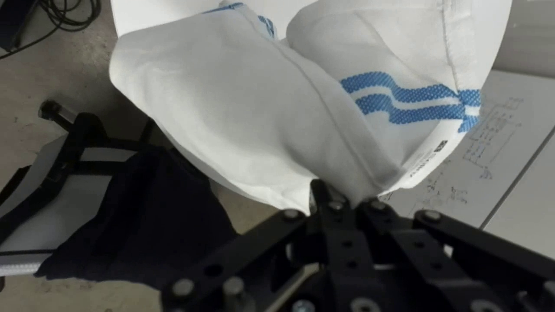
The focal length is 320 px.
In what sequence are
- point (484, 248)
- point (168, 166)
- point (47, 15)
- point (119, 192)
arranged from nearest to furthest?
point (484, 248) → point (119, 192) → point (168, 166) → point (47, 15)

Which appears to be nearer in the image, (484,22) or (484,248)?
(484,248)

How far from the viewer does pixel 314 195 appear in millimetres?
146

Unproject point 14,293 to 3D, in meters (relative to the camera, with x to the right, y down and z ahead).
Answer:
(-1.145, 0.595, 1.383)

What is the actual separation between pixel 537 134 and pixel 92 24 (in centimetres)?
183.8

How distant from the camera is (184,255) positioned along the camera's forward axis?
1.320 feet

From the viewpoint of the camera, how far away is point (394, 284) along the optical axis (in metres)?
0.090

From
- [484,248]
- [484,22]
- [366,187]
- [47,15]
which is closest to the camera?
[484,248]

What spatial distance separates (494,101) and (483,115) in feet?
0.261

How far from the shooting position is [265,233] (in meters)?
0.109

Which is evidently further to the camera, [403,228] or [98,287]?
[98,287]

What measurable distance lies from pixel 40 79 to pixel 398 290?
150.9 centimetres

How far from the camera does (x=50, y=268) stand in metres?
0.337

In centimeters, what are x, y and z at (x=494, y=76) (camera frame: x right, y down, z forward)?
(104.9, -38.9, 154.0)

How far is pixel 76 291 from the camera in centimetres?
148.0

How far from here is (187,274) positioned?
0.089 metres

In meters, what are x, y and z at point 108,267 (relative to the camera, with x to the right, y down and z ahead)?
(-0.190, 0.125, 0.357)

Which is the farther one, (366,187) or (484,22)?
(484,22)

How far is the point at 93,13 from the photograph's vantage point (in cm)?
120.4

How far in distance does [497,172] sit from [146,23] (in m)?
1.494

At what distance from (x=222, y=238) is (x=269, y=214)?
4.249ft

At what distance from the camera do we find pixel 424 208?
1.608m

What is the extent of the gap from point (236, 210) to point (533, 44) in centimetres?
158.6
